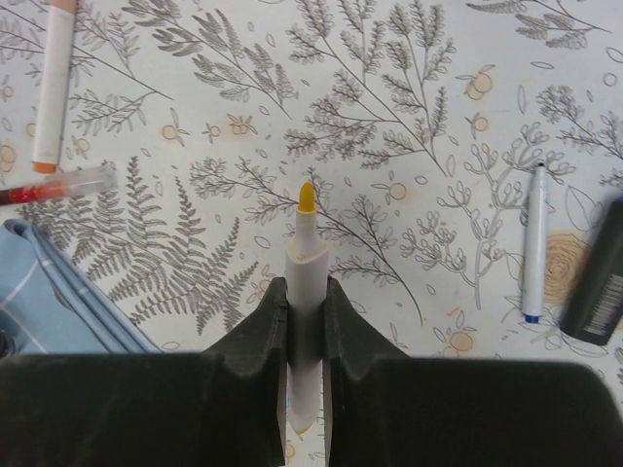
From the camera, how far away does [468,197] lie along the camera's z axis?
206 mm

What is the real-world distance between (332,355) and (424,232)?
0.150 m

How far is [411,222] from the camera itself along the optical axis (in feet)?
0.694

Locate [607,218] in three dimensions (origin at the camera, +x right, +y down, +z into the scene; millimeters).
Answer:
(150, -10, 192)

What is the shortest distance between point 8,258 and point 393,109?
0.807ft

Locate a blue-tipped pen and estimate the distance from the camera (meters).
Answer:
(531, 243), 0.203 meters

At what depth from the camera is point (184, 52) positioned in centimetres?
21.2

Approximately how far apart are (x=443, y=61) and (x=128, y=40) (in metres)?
0.175

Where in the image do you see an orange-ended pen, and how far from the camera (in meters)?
[51, 88], 0.222 meters

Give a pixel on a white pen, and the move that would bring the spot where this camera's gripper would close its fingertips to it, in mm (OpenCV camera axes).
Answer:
(307, 268), offset (0, -10, -38)

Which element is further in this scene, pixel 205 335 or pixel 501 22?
pixel 205 335

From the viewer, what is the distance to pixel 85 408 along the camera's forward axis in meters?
0.032

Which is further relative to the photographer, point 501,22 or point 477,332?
point 477,332

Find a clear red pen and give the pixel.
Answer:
[54, 184]

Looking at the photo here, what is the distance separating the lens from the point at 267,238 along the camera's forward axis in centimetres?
22.3

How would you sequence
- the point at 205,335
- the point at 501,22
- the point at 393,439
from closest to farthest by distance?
the point at 393,439, the point at 501,22, the point at 205,335

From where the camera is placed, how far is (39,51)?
222 millimetres

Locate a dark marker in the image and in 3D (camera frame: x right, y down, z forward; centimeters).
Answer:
[598, 284], at (14.6, 2.4, 19.3)

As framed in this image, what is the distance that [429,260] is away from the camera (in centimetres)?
21.4

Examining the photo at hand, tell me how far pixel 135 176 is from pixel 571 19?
0.811 ft

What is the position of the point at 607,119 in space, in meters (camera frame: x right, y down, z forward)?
(0.150, -0.060, 0.191)

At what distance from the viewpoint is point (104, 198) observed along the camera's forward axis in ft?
0.760
